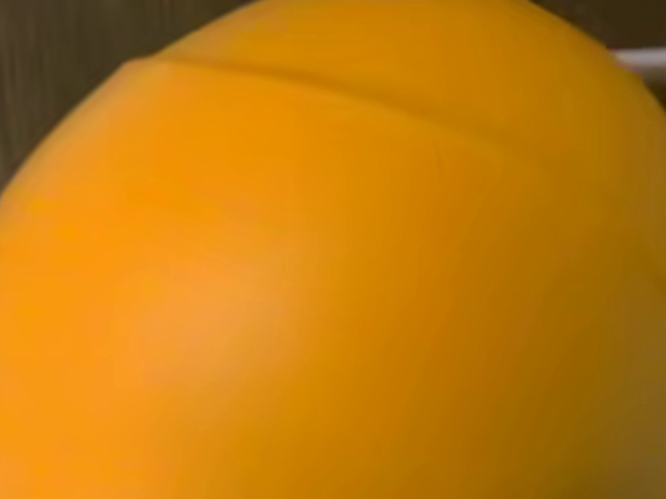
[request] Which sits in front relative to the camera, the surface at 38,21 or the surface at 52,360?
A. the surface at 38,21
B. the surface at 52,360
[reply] B
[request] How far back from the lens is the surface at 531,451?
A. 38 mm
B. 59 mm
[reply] B
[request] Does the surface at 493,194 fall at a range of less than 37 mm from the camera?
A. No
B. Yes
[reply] A
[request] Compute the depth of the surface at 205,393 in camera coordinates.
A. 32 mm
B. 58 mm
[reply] B
